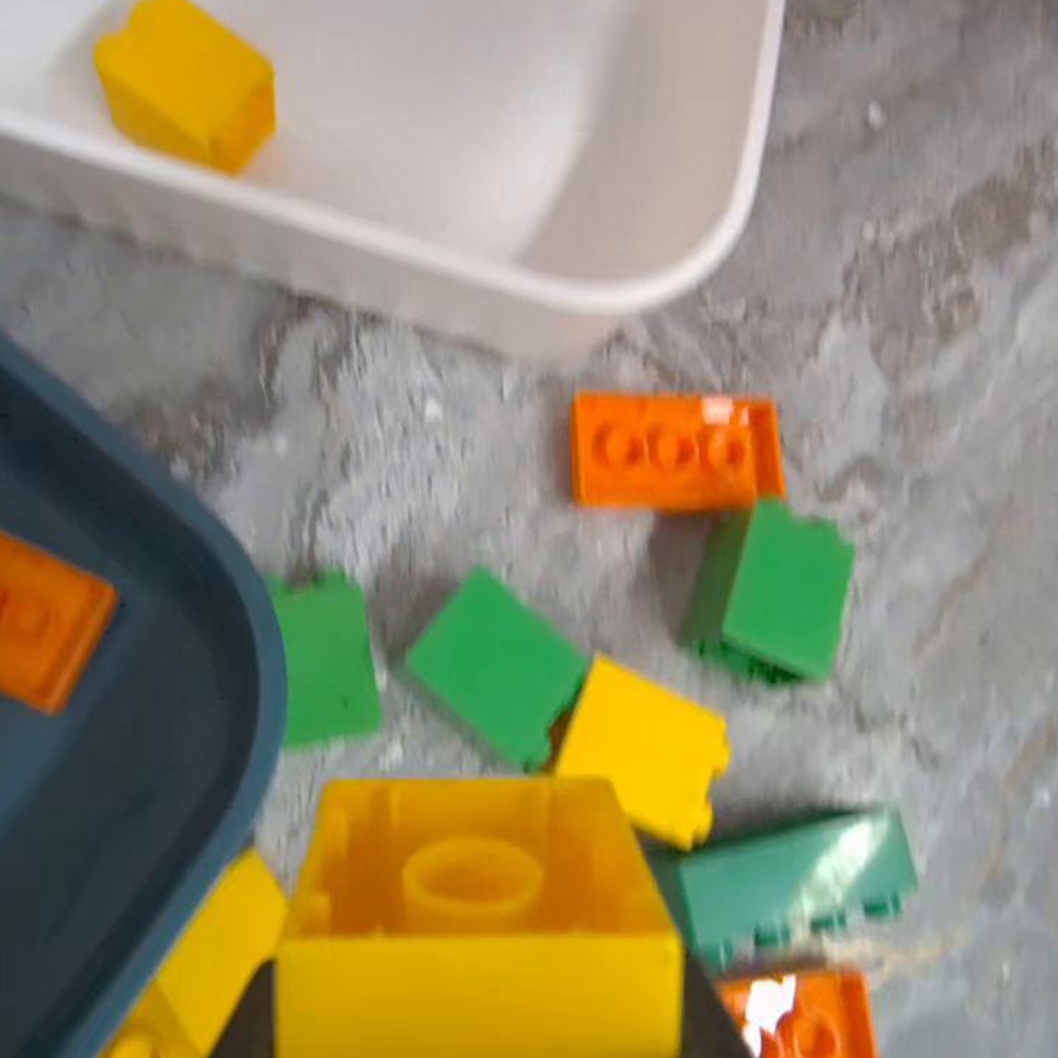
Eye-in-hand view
<question>If the image were flipped horizontally, which would be further left, the yellow cube near (178,75) or the yellow brick near (648,738)?</question>
<answer>the yellow brick</answer>
<question>If the arm must grab whichever item is horizontally nearer the left edge of the image, which does it take, the orange brick near (666,451) or the yellow cube near (178,75)?</question>
<answer>the yellow cube</answer>
